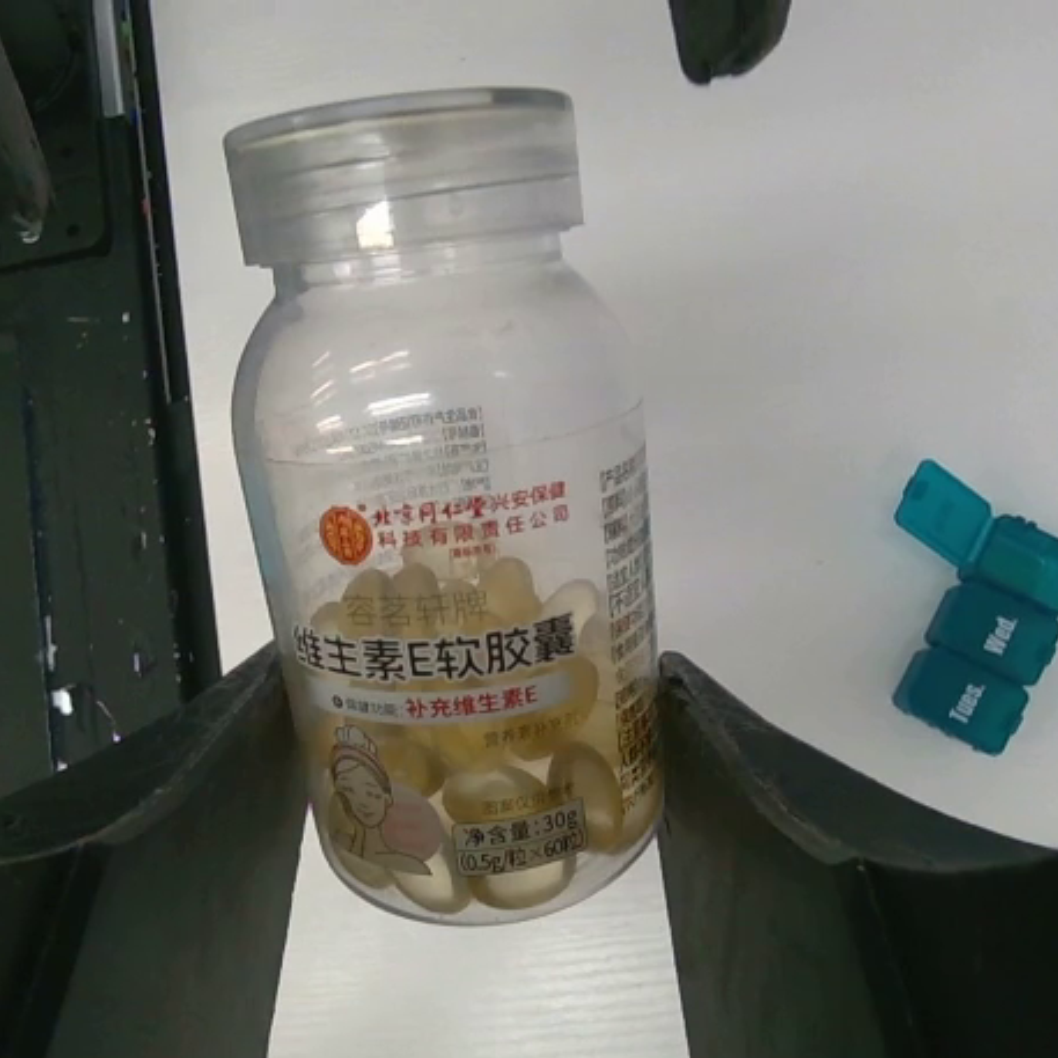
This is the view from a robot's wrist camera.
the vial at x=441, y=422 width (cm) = 4.7
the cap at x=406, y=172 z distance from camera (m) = 0.088
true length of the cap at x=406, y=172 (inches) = 1.4
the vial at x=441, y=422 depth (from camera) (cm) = 9.5
